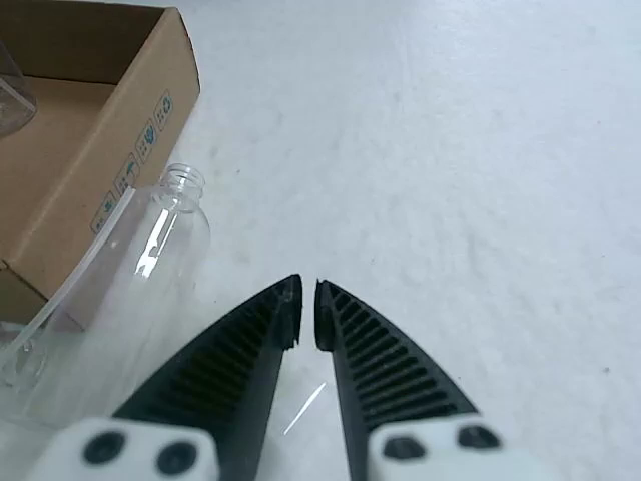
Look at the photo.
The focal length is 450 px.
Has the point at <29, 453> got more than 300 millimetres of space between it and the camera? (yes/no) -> No
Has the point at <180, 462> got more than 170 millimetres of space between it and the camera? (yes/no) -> No
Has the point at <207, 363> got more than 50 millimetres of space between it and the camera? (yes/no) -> Yes
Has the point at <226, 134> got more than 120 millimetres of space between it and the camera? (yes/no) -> Yes
